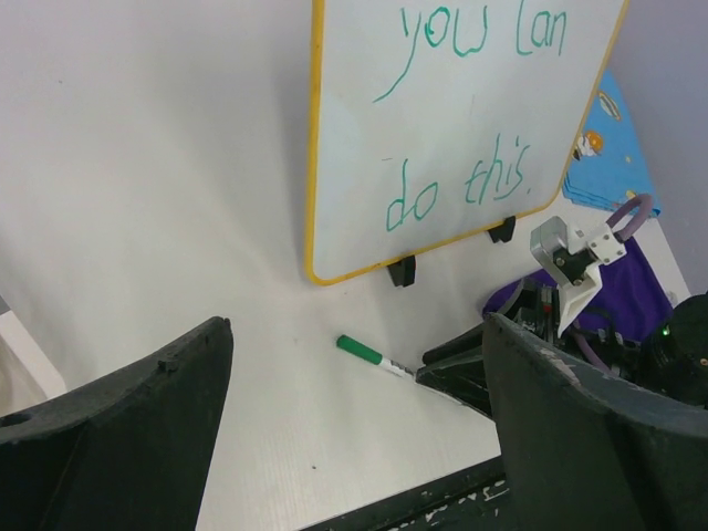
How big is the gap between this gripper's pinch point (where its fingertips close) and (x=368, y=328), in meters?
0.295

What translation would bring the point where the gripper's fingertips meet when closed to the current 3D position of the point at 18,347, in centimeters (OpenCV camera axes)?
(-18.0, 2.5, 10.7)

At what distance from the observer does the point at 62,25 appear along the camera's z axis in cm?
41.9

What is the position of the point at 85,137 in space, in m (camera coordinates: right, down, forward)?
(-0.221, -0.105, 0.394)

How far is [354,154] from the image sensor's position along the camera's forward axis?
35.3cm

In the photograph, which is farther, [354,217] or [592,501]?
[354,217]

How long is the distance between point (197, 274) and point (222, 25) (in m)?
0.273

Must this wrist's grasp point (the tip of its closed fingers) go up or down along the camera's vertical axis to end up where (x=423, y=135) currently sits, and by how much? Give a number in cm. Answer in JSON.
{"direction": "up", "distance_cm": 12.4}

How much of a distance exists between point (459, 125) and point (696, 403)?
266 millimetres

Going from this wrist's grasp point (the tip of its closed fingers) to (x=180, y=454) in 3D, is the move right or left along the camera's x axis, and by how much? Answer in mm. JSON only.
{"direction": "left", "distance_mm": 39}

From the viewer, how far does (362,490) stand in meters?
0.387

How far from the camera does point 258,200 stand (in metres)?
0.440

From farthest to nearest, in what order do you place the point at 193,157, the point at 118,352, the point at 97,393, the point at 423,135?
1. the point at 193,157
2. the point at 423,135
3. the point at 118,352
4. the point at 97,393

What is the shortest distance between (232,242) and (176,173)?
78 mm

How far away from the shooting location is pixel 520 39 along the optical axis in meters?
0.390

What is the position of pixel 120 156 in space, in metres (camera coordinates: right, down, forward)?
(-0.195, -0.091, 0.400)

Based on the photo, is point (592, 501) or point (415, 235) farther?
point (415, 235)

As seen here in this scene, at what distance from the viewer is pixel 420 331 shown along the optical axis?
46.4 centimetres

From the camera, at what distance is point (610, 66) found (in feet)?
2.712

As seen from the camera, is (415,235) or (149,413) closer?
(149,413)

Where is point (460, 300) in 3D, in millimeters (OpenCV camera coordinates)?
(112, 37, 498)

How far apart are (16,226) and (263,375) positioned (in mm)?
213

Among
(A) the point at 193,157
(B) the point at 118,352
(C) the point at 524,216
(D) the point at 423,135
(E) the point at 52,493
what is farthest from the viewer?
(C) the point at 524,216

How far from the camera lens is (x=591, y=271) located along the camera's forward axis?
319 millimetres

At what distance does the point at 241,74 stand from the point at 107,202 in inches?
7.55

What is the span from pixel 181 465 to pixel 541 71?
444mm

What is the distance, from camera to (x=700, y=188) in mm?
720
